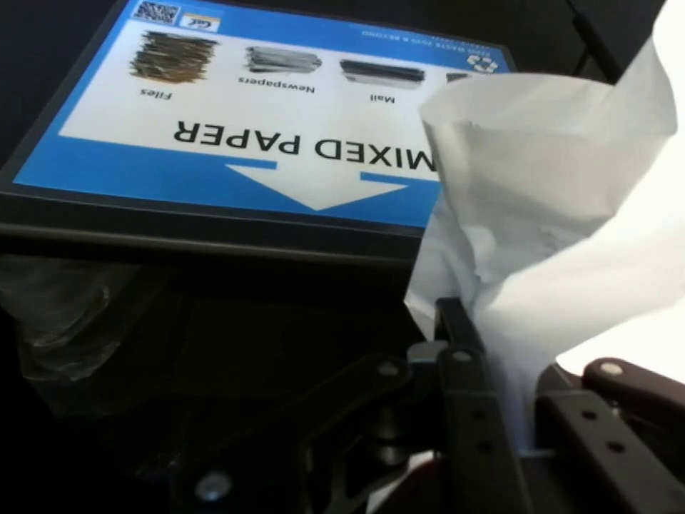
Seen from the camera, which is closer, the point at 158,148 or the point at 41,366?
the point at 158,148

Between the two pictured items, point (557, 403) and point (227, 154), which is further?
point (227, 154)

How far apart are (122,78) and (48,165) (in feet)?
0.260

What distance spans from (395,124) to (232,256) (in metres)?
0.137

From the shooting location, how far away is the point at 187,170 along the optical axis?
274 mm

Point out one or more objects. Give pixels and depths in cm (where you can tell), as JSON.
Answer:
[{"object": "MIXED PAPER sign", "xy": [250, 117], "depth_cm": 30.7}, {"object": "white paper", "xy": [621, 243]}]

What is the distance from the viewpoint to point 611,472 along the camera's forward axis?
79mm

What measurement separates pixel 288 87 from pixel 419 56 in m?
0.110

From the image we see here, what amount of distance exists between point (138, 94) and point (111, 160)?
5.6 cm

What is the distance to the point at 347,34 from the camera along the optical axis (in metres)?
0.385

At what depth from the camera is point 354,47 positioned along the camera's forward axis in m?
0.374

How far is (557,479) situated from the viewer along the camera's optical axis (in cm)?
8.7

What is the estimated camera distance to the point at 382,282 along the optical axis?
0.260 m

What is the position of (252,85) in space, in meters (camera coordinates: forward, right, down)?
(0.326, -0.055, -0.106)

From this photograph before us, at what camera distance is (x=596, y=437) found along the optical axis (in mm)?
88

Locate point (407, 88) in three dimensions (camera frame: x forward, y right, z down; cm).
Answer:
(34.9, 4.4, -11.3)

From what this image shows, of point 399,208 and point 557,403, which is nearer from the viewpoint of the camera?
point 557,403

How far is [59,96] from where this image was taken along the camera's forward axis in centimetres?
29.6
